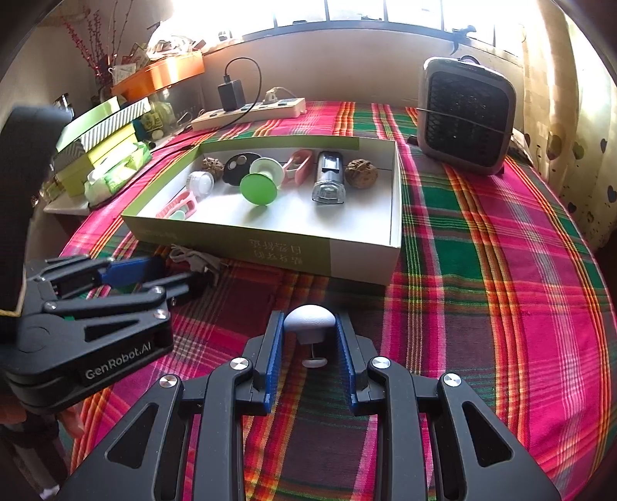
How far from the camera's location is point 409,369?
10.9cm

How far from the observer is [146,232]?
0.596 ft

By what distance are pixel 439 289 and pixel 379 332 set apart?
0.05 metres

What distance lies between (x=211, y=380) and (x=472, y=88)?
312 millimetres

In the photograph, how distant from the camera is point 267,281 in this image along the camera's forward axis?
0.16 m

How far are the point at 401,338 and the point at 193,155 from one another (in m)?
0.30

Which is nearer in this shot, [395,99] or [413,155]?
[413,155]

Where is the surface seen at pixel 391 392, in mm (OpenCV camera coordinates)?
(27, 43, 64)

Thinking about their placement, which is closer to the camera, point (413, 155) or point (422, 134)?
point (422, 134)

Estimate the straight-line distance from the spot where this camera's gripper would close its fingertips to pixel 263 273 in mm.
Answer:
52

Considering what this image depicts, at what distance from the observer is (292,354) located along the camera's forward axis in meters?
0.12

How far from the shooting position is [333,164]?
204 mm

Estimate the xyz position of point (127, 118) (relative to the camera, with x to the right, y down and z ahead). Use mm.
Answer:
(-399, -313, 345)

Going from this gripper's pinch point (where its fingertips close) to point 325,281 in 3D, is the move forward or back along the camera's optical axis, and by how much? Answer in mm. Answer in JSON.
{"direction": "forward", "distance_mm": 23}

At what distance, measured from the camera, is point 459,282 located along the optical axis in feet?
0.45

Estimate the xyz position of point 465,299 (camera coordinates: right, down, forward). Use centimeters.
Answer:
(10.4, 2.7, 13.0)

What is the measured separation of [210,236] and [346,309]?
0.10 meters

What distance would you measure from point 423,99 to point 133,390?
0.38 meters

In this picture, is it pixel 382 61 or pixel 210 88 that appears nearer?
pixel 382 61

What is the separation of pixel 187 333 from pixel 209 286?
3.8cm

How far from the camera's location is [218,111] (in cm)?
45.0

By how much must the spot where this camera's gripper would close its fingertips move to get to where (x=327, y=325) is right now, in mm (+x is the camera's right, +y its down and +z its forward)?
(9, -5, -21)

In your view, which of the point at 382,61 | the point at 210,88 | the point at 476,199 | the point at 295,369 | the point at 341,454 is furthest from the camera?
the point at 210,88

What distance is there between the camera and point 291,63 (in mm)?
457

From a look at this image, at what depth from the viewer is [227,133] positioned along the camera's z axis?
0.39 meters

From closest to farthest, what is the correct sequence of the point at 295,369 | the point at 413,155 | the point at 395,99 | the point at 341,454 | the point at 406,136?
1. the point at 341,454
2. the point at 295,369
3. the point at 413,155
4. the point at 406,136
5. the point at 395,99

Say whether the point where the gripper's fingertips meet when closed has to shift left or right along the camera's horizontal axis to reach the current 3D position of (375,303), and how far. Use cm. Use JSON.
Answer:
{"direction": "right", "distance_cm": 4.1}
